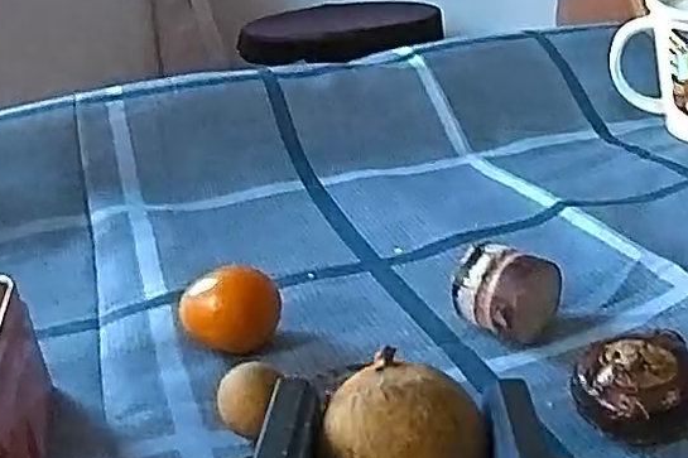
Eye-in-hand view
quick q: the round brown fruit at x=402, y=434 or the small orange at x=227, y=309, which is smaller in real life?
the round brown fruit
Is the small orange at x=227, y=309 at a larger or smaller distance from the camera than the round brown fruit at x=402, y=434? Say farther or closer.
farther
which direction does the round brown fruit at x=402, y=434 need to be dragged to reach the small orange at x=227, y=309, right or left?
left
